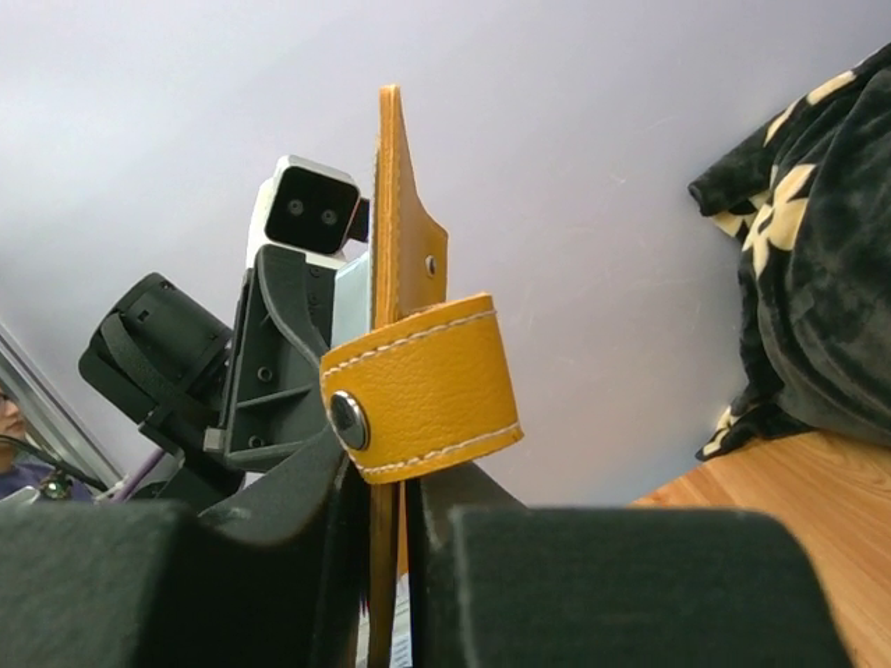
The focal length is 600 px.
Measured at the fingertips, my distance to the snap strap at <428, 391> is 6.1cm.
